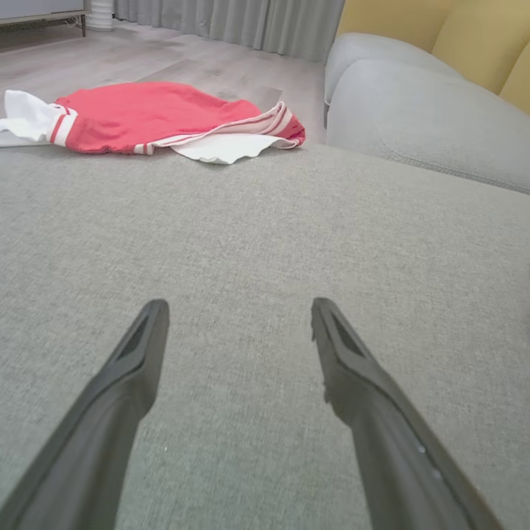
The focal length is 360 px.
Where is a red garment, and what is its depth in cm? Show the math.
Position in the image: (131, 118)
Opposite edges: (58, 118), (296, 118)
Size in pixels = 296 - 58 = 238 px
Physical size: about 23.6 cm
Distance = focal length * physical size / size in pixels = 360 * 23.6 / 238 = 35.7 cm
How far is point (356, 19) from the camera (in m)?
2.355
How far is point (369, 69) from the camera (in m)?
1.194
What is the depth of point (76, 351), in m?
0.178
